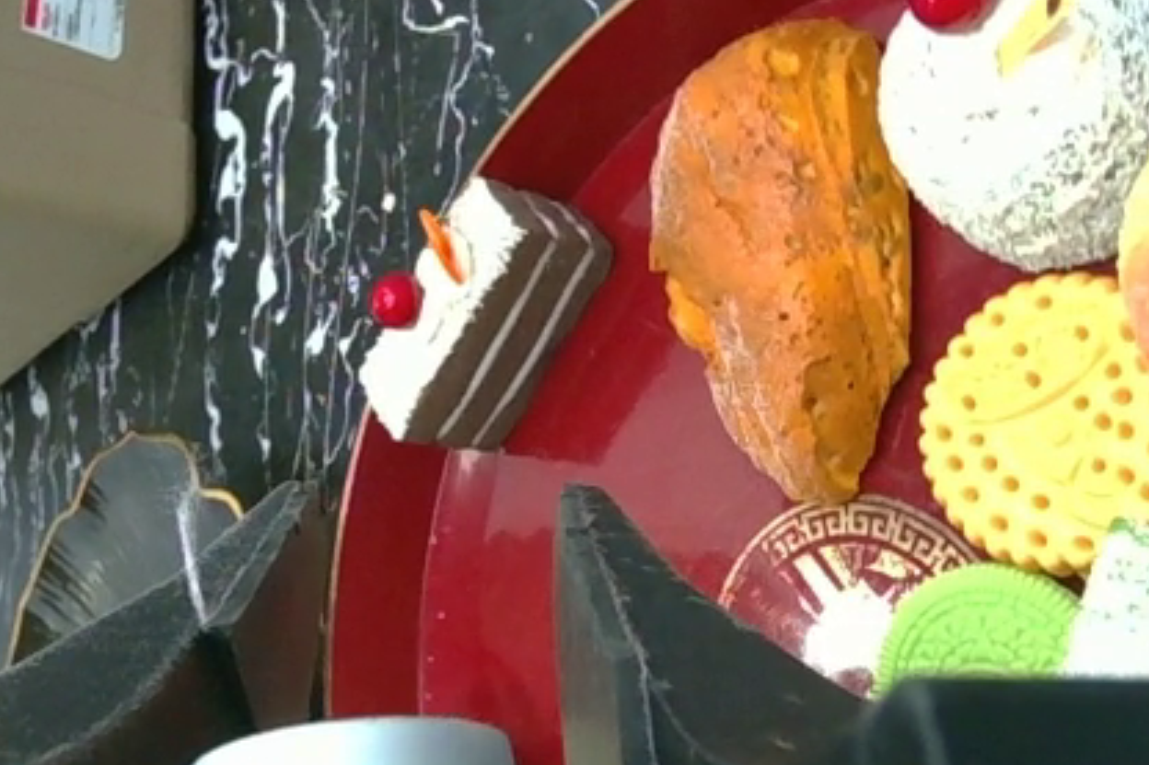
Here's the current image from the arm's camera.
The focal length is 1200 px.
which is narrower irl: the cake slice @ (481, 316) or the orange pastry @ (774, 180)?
the cake slice
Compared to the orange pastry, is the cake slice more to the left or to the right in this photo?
left
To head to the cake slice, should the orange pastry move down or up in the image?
down
